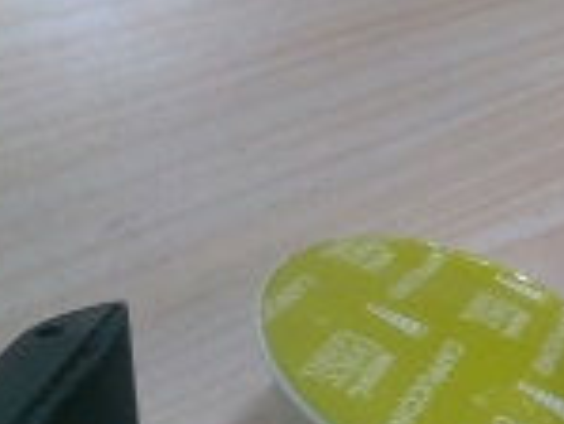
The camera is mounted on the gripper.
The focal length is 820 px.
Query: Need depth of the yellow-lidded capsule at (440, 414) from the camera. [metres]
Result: 0.091 metres, roughly.
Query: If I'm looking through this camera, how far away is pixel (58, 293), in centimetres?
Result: Roughly 14.2 centimetres.
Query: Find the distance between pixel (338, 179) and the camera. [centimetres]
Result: Roughly 16.5 centimetres from the viewpoint.
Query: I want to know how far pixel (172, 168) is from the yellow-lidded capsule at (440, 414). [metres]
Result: Straight line: 0.086 metres.
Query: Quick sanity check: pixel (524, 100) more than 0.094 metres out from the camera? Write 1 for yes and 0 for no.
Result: 1
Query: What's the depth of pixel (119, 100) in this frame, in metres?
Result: The camera is 0.170 metres from pixel (119, 100).
